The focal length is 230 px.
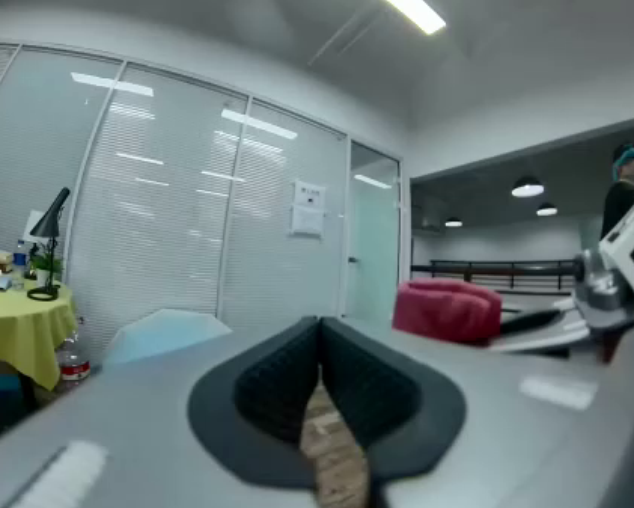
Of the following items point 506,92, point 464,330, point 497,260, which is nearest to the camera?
point 464,330

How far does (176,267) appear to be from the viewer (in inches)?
58.12

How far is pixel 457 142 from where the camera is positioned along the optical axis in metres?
2.190

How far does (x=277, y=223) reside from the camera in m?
1.871

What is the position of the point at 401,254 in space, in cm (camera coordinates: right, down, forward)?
(105.2, 2.1, 278.2)

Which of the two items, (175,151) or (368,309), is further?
(368,309)

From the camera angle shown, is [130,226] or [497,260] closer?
[130,226]

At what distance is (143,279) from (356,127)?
249.5 centimetres

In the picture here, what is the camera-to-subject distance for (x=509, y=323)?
152 millimetres

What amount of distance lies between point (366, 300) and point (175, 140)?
2.450 meters

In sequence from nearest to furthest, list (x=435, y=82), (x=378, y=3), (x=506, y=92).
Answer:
(x=378, y=3) → (x=506, y=92) → (x=435, y=82)

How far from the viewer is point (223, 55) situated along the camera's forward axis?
1.415 m

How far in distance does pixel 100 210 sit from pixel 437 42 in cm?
399.5

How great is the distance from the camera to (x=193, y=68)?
1.309m

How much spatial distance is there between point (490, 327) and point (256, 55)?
248.3cm

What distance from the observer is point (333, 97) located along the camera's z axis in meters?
2.084

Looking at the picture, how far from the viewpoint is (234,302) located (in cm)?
172.2

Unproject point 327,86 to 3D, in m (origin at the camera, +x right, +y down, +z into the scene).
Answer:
(0.128, -1.803, 2.033)

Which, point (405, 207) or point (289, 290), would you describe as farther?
point (405, 207)

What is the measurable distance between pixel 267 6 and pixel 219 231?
97.08 inches

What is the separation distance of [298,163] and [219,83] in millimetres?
992

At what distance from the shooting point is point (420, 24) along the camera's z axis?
1.144m

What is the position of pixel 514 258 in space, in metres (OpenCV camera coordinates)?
(4.635, 0.322, 4.491)
